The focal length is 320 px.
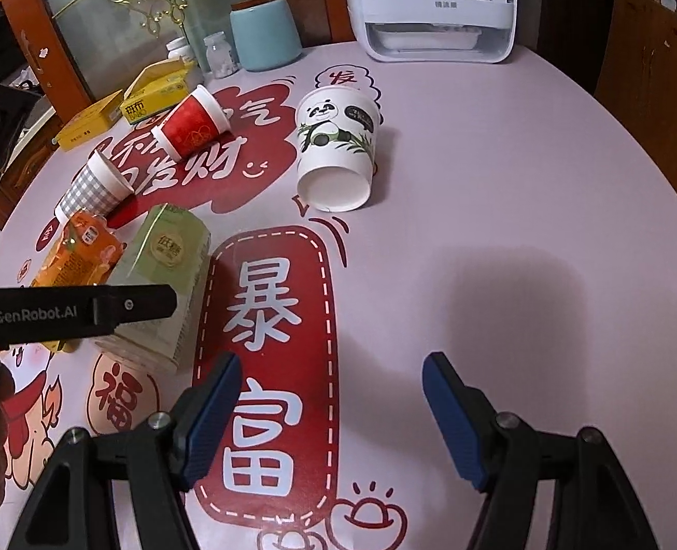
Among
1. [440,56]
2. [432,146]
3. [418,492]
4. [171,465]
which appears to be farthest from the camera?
[440,56]

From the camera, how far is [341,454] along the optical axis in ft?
0.496

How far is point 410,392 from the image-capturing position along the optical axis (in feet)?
0.542

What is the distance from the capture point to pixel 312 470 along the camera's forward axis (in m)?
0.148

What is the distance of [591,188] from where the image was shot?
8.93 inches

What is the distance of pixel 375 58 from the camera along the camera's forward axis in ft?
1.305

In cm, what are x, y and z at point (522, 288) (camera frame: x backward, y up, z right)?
(-18.8, -1.0, 12.4)

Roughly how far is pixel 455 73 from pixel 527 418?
0.432 meters

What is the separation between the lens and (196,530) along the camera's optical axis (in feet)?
0.423

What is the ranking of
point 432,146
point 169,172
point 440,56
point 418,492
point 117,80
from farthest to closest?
point 117,80 > point 440,56 > point 169,172 > point 432,146 > point 418,492

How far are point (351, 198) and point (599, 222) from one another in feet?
0.728

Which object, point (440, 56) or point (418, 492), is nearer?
point (418, 492)

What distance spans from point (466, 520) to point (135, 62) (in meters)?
0.882

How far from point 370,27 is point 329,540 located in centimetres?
54.4

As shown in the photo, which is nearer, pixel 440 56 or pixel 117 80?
pixel 440 56

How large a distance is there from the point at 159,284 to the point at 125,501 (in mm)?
158

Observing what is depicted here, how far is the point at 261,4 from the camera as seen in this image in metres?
0.344

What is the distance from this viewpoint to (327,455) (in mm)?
152

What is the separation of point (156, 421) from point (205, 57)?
67.4 centimetres

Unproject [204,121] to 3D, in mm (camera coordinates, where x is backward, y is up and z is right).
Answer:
(-292, 166, -144)

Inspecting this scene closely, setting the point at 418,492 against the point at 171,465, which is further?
the point at 418,492

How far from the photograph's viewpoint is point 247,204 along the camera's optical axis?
0.861 ft

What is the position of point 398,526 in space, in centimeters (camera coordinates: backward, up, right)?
(-12.5, -13.2, 3.2)
